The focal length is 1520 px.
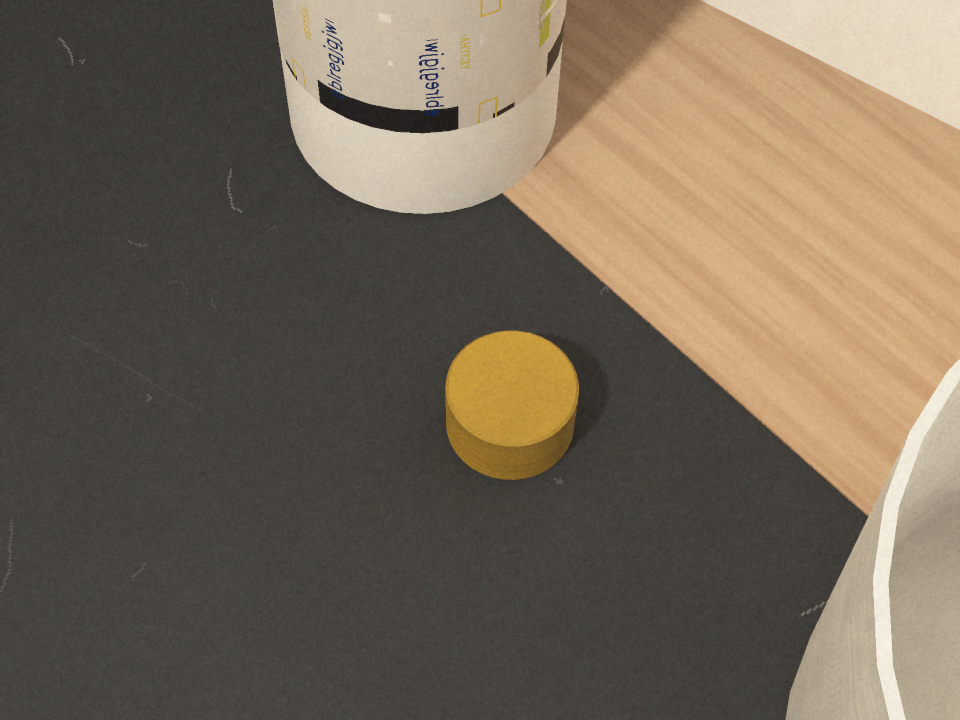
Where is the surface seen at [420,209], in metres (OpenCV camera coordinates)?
(-0.019, -0.047, 0.479)

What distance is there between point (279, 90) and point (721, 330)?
0.551 ft

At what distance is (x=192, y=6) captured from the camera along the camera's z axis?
0.525m

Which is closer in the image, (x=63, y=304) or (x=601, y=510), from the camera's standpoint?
(x=601, y=510)

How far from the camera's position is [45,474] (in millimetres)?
433

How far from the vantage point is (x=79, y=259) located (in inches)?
18.55

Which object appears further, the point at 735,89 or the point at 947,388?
the point at 735,89

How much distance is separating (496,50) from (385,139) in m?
0.047

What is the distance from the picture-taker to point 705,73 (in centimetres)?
51.2

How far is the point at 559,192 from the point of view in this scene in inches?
19.12

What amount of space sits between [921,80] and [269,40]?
21.7 centimetres

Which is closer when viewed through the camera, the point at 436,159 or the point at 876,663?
the point at 876,663

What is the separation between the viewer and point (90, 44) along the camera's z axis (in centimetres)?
51.6

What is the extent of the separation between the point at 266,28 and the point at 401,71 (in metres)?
0.115

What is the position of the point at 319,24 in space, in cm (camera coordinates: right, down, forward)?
(-4.4, -9.3, 42.0)

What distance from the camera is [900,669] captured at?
1.320 ft

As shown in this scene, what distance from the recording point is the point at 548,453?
426mm
